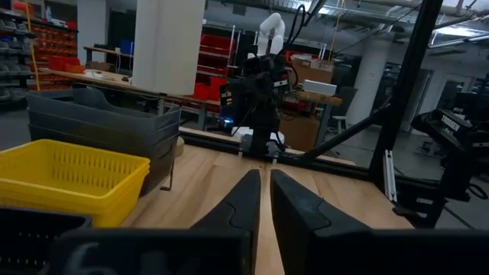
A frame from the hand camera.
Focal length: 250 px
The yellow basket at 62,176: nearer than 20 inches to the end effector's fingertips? Yes.
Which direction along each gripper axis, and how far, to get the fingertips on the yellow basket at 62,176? Left by 11.2 inches; down by 4.7 inches; forward by 8.9 inches.
